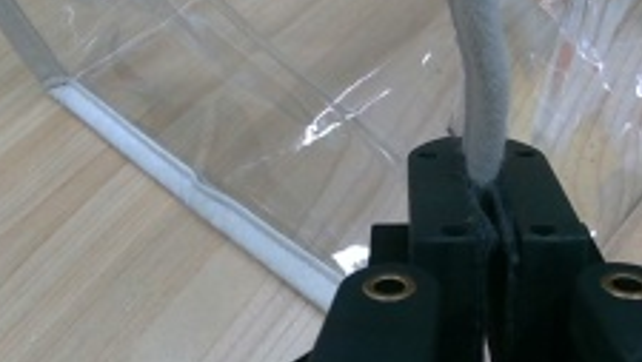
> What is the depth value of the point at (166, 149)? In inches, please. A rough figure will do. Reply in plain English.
Measured from the camera, the point at (166, 149) is 9 inches away.
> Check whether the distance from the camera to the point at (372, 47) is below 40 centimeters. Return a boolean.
True
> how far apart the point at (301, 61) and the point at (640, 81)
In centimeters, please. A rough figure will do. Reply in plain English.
Going straight from the point at (301, 61) to the point at (640, 81) covers 12 centimeters.
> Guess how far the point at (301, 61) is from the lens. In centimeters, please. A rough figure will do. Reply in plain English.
Seen from the camera, the point at (301, 61) lies at a depth of 24 centimeters.
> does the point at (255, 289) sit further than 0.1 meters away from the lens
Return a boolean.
True
